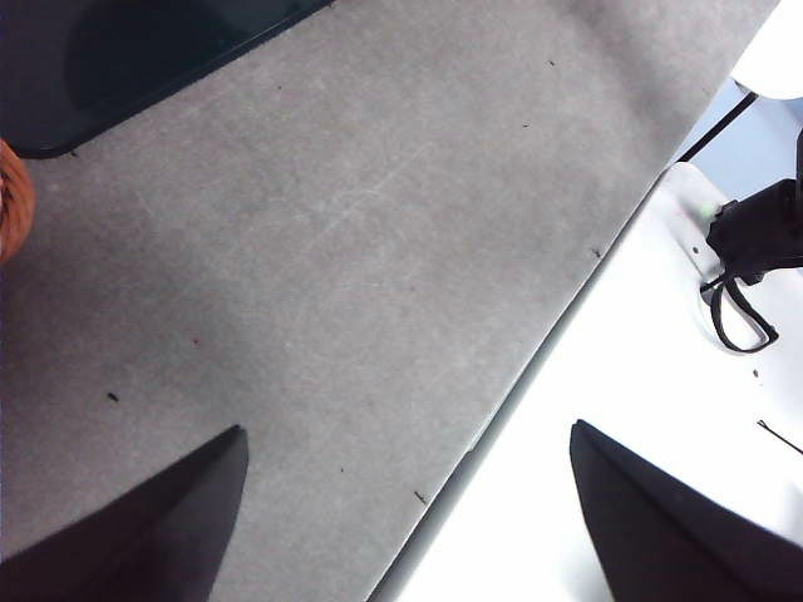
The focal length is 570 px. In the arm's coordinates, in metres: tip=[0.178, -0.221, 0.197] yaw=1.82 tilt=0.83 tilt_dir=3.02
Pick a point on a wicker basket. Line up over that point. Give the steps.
Wicker basket: pixel (18, 200)
Going straight down, the gripper lands at: (277, 497)
Offset right in the picture ≈ -0.114 m
Offset up in the picture ≈ 0.096 m
Picture right, in the arm's axes = (cos(yaw), sin(yaw)) = (cos(1.82), sin(1.82)) = (-0.247, 0.969)
Picture up, in the arm's axes = (-sin(yaw), cos(yaw)) = (-0.969, -0.247)
Move = offset right × picture right + offset up × picture up = -0.114 × (-0.247, 0.969) + 0.096 × (-0.969, -0.247) = (-0.065, -0.134) m
Goal = tip + move = (0.178, -0.221) + (-0.065, -0.134) = (0.113, -0.355) m
Length of the move = √((-0.065)² + (-0.134)²) = 0.149 m
Lined up already (within 0.02 m)? 0.149 ≥ 0.02, so no
